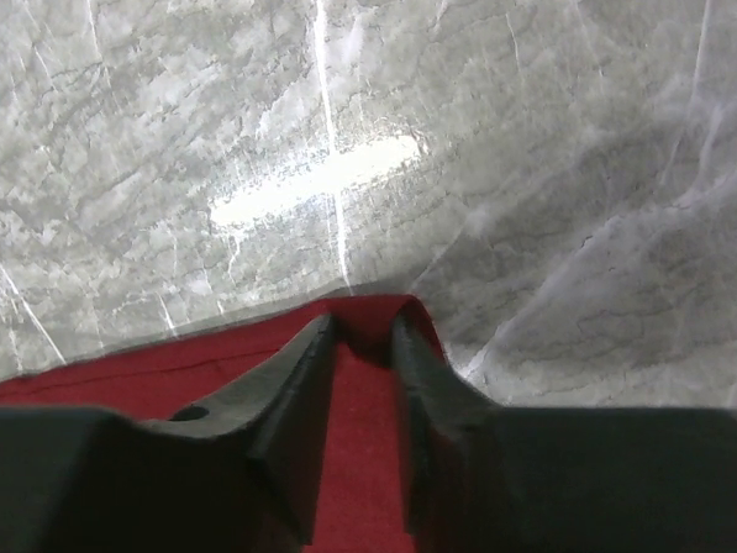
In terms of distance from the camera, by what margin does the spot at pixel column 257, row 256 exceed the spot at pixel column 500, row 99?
Approximately 1.5 inches.
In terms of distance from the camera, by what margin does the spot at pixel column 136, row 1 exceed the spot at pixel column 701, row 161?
Approximately 1.2 inches.
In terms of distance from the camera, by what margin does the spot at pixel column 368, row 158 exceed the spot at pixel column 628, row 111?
Approximately 0.9 inches.
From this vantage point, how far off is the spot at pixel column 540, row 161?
Approximately 5.0 inches.
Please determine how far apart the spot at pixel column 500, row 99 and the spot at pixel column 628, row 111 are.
Approximately 1.2 inches.
